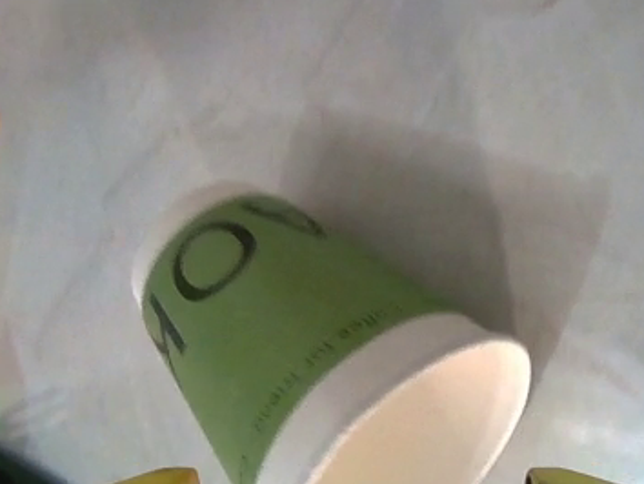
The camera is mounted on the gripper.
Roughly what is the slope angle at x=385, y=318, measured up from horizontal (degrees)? 72°
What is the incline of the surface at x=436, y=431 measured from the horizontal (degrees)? 42°
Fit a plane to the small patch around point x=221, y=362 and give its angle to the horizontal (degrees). 23°
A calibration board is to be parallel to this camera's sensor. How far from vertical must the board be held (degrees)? 46°
